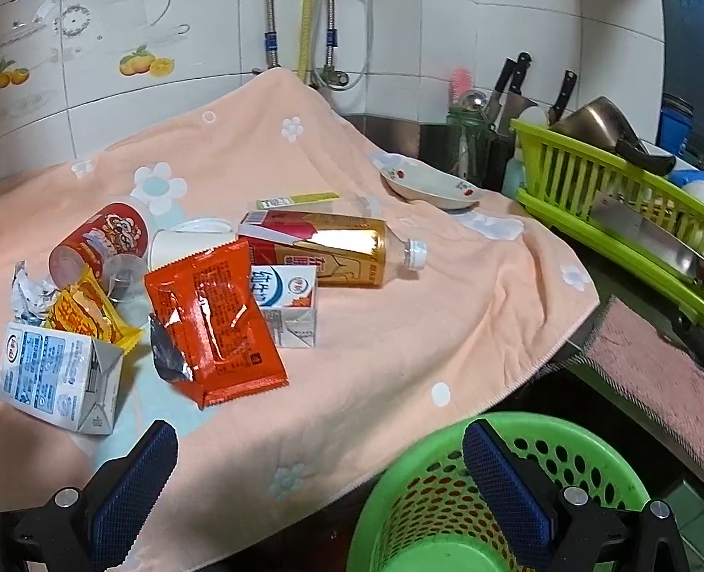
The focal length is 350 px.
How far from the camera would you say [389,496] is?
212 mm

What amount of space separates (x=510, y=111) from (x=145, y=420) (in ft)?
3.020

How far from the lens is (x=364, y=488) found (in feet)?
0.972

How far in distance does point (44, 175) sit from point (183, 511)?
556 mm

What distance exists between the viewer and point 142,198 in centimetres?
49.9

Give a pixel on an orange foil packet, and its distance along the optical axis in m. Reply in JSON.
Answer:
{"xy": [214, 317], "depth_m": 0.228}

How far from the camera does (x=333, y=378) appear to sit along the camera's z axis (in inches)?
9.99

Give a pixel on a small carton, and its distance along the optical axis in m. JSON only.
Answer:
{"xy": [292, 303], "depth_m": 0.262}

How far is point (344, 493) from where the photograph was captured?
0.904 ft

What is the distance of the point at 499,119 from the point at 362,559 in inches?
33.60

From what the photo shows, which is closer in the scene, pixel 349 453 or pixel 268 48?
pixel 349 453

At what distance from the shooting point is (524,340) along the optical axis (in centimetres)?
33.8

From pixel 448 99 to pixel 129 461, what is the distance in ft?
2.864

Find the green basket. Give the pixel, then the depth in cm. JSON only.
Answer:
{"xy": [468, 559], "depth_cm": 34.3}

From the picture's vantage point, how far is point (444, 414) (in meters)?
0.334

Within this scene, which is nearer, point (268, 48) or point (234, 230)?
point (234, 230)

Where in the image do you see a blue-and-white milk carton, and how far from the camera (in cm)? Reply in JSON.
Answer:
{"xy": [56, 377], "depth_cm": 16.5}

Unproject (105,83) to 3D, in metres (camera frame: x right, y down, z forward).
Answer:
(-0.392, -0.357, 0.411)

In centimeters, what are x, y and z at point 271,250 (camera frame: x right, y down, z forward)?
(-7.3, -3.3, 31.9)

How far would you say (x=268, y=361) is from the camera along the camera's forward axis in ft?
0.765

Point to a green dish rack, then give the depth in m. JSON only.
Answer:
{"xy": [567, 149], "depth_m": 0.422}

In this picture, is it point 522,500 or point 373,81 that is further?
point 373,81

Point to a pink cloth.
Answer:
(675, 397)
